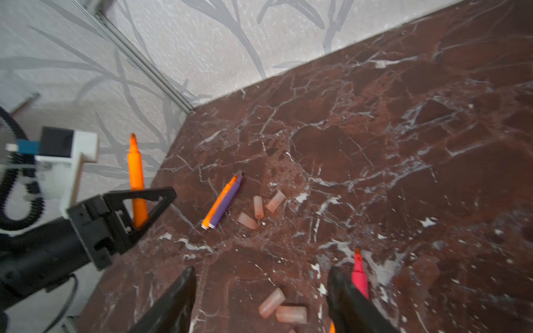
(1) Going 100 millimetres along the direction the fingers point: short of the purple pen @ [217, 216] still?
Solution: Yes.
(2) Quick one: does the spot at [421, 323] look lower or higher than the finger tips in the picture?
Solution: Lower.
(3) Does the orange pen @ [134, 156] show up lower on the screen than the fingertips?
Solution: No.
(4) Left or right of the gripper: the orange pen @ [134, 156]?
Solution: Left.
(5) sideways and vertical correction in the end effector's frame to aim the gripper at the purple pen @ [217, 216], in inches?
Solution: 3.2 inches left; 6.5 inches down.
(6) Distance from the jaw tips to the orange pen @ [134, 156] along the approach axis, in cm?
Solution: About 16.7 centimetres.
